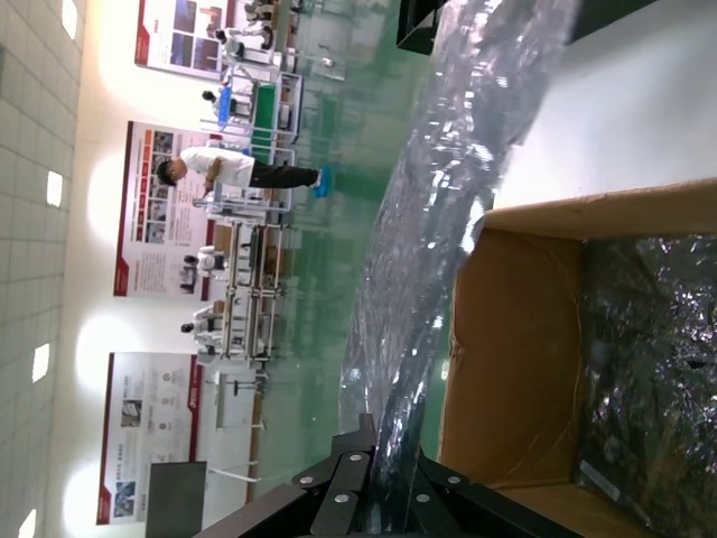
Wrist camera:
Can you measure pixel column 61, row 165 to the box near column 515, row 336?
658.6 cm.
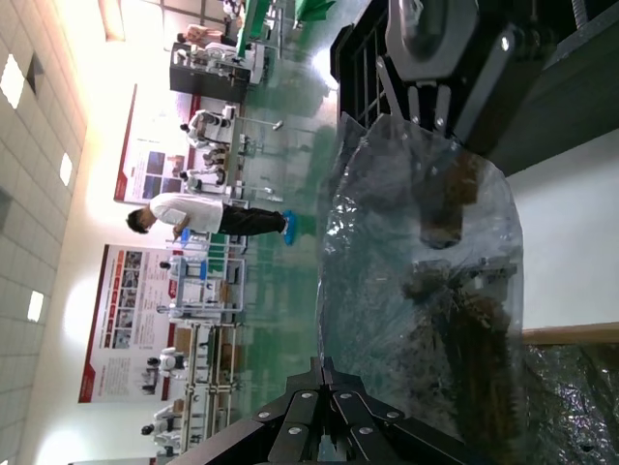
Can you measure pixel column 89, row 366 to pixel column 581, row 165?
673.6 cm.
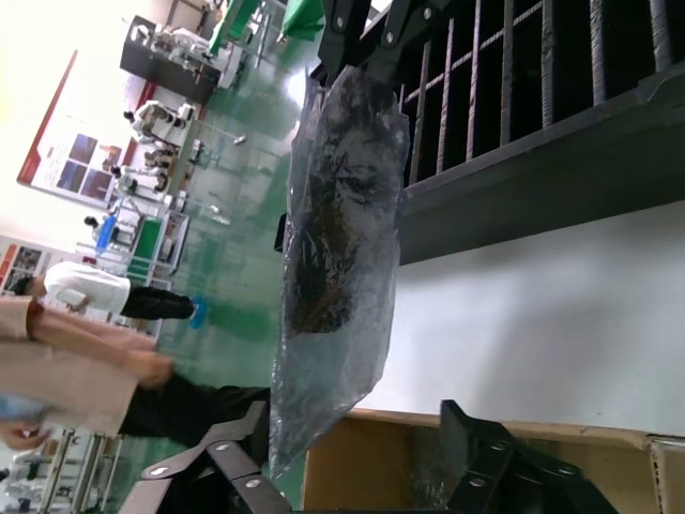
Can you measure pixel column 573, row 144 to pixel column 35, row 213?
680.0 cm.
